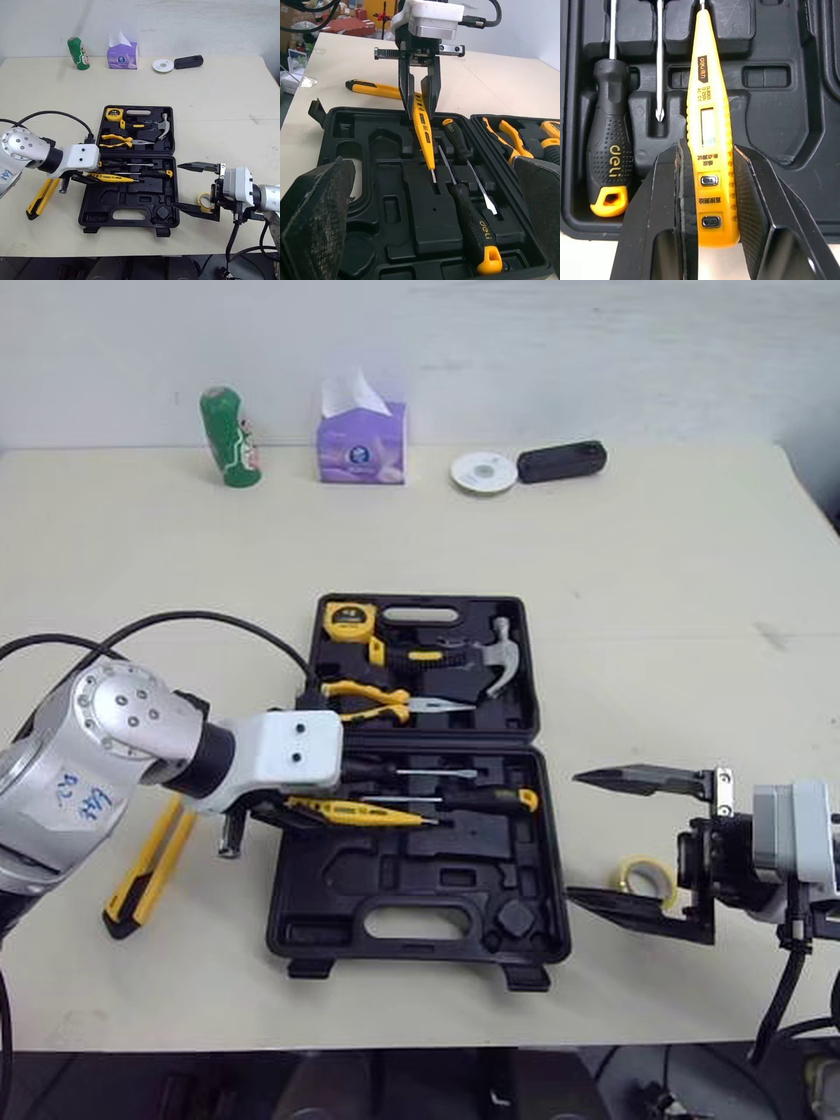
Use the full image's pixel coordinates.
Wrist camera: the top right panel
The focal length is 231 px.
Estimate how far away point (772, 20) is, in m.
0.137
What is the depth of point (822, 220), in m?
0.121
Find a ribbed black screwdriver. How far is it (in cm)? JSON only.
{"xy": [611, 146], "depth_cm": 12.5}
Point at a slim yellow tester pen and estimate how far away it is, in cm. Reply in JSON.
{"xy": [707, 105], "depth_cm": 9.9}
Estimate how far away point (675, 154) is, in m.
0.082
